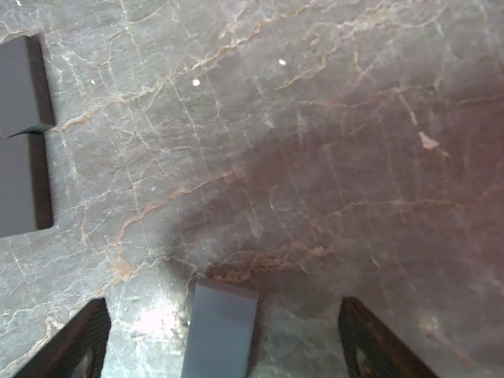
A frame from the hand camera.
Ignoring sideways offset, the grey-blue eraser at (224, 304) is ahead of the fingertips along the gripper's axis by 1.0 cm.
